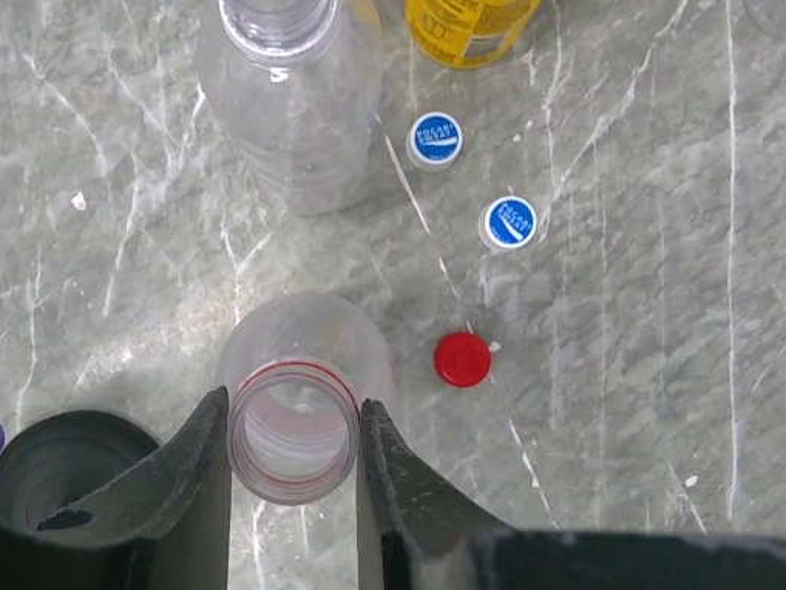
1. Before the grasp: does the red cap fit within a 2 cm grip aperture? (Y/N)
N.
2. Distance of the red cap from the lens? Reply in plain English.
34.2 cm.
